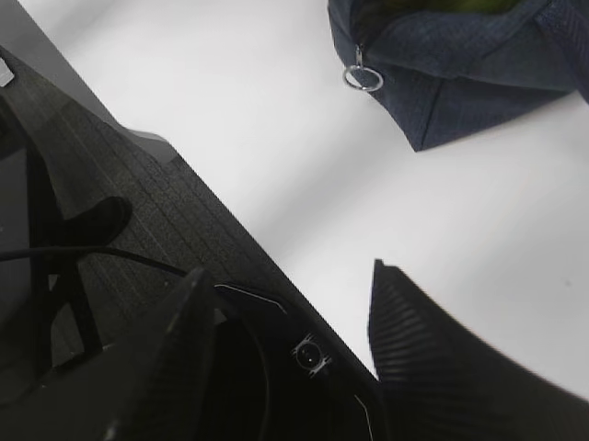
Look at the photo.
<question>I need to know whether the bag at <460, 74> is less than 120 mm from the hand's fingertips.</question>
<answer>No.</answer>
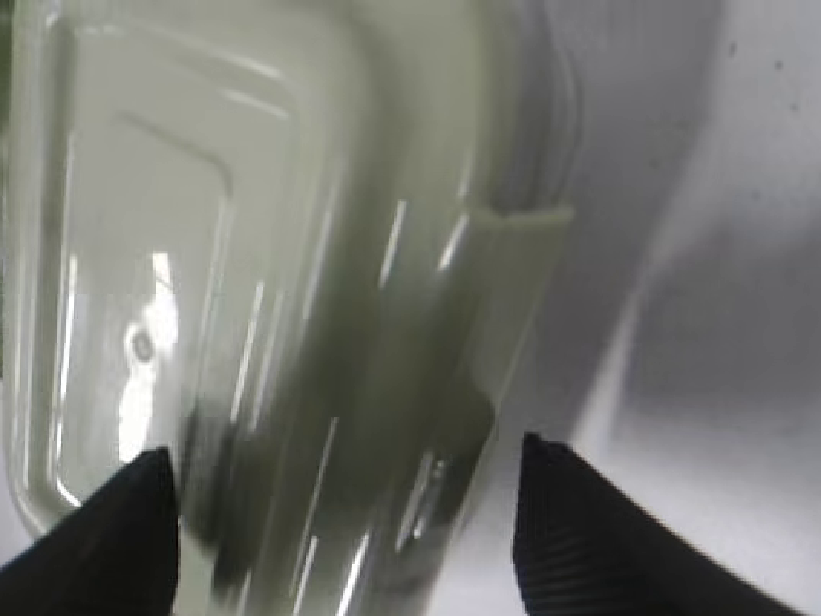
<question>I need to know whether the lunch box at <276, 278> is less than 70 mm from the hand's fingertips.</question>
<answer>Yes.</answer>
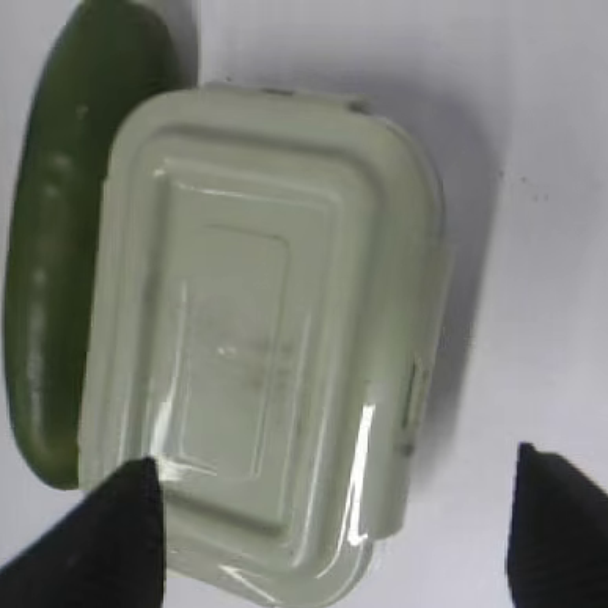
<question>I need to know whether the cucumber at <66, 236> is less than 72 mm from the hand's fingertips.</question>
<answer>No.</answer>
